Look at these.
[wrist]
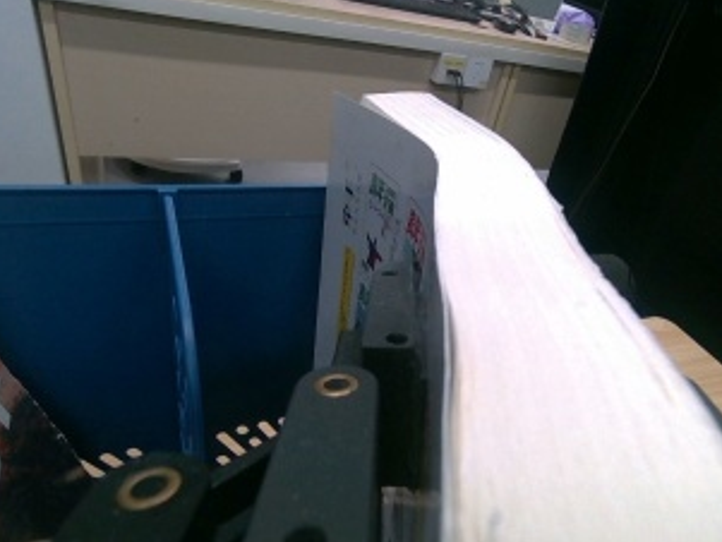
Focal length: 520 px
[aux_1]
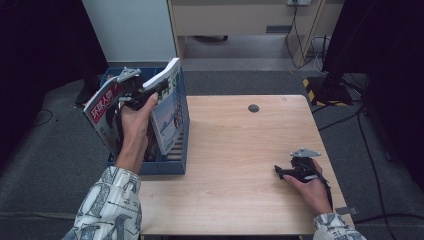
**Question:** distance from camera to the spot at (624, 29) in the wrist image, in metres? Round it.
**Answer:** 1.3 m.

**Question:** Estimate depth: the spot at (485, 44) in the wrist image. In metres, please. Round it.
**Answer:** 1.4 m.

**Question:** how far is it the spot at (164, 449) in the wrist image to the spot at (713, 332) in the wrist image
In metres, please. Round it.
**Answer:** 1.5 m.

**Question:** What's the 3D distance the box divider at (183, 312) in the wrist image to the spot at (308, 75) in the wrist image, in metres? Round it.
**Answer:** 1.3 m.

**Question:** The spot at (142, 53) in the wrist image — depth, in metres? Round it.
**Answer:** 1.2 m.

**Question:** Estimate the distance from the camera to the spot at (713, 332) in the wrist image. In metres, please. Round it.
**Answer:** 1.3 m.

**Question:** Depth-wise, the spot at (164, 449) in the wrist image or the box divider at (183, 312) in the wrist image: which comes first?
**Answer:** The box divider at (183, 312) in the wrist image.

